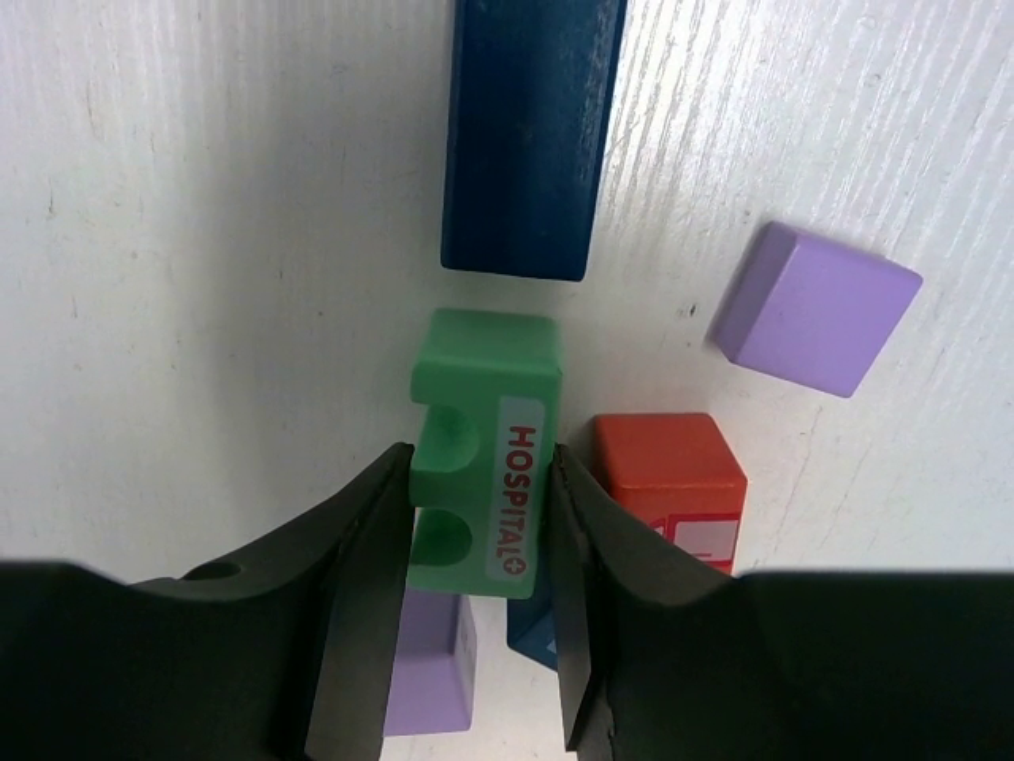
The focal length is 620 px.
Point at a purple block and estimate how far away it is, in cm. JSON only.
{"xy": [818, 306], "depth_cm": 12.9}
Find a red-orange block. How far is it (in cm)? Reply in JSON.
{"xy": [664, 476], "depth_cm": 13.3}
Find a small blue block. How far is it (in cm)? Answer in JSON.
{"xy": [536, 611], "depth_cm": 14.9}
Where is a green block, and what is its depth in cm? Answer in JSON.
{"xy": [491, 365], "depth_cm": 11.9}
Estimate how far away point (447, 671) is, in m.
0.16
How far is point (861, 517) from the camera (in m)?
0.17
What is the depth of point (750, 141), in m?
0.13
